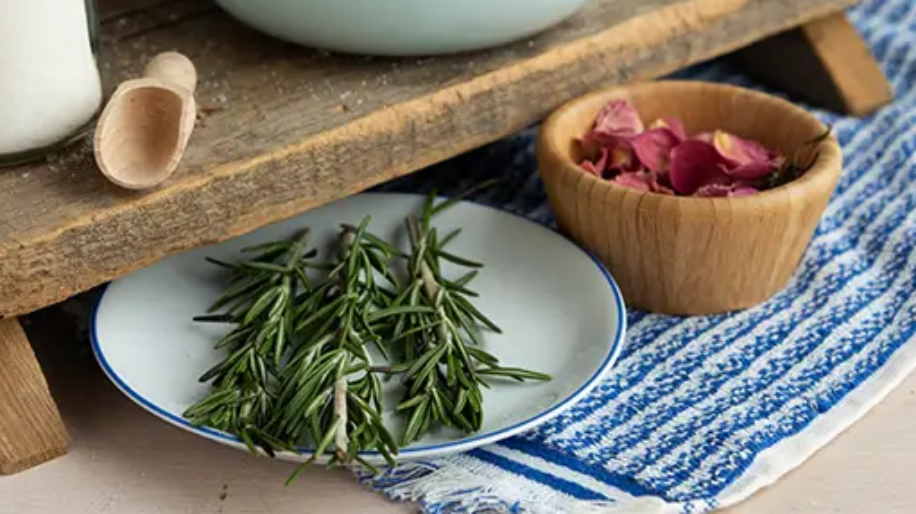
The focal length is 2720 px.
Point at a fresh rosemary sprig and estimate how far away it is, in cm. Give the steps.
Position in the image: (339, 359)
Edges: (328, 462), (366, 217)
Apparent size = √((366 − 328)² + (462 − 217)²) = 248 px
True size ≈ 7.9 cm
Distance = focal length × true size / apparent size = 2720 × 7.9 / 248 = 86.6 cm
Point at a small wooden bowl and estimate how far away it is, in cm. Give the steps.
Position in the image: (691, 228)
Edges: (547, 188), (820, 214)
Apparent size = √((820 − 547)² + (214 − 188)²) = 274 px
True size ≈ 9.3 cm
Distance = focal length × true size / apparent size = 2720 × 9.3 / 274 = 92.3 cm
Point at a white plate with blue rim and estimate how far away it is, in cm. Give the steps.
Position in the image: (508, 287)
Edges: (92, 326), (622, 312)
Apparent size = √((622 − 92)² + (326 − 312)²) = 530 px
True size ≈ 17.8 cm
Distance = focal length × true size / apparent size = 2720 × 17.8 / 530 = 91.4 cm
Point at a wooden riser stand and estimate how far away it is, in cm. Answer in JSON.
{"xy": [260, 138], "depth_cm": 91.0}
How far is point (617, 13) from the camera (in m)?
1.004
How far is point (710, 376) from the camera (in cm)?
90.9
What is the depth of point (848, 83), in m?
1.086
